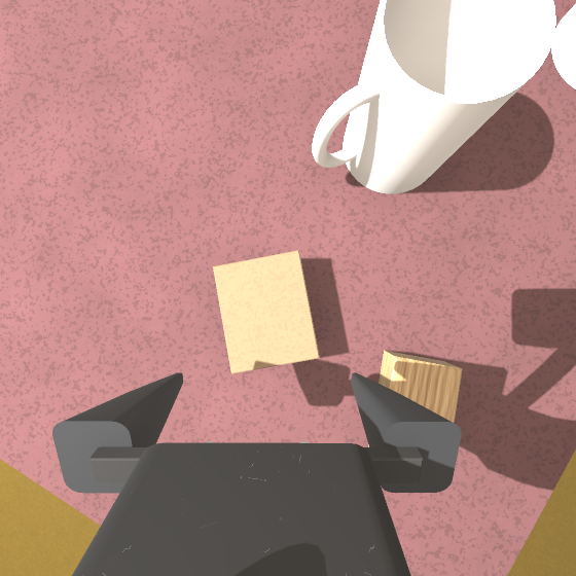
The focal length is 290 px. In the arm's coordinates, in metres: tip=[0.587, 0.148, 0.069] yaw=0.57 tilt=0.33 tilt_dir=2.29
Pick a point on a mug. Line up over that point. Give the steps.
Mug: at (439, 63)
Spot straight below the gripper: (274, 361)
Error right in the picture ≈ 0.116 m
Error up in the picture ≈ 0.213 m
Picture right, in the arm's axes = (cos(yaw), sin(yaw)) = (cos(0.57), sin(0.57)) = (0.842, 0.540)
Picture up, in the arm's axes = (-sin(yaw), cos(yaw)) = (-0.540, 0.842)
Move = error right × picture right + error up × picture up = 0.116 × (0.842, 0.540) + 0.213 × (-0.540, 0.842) = (-0.017, 0.242) m
Goal = tip + move = (0.587, 0.148) + (-0.017, 0.242) = (0.570, 0.390) m
Distance to move = √((-0.017)² + 0.242²) = 0.243 m
Lined up to begin with (within 0.02 m)? 0.243 ≥ 0.02, so no
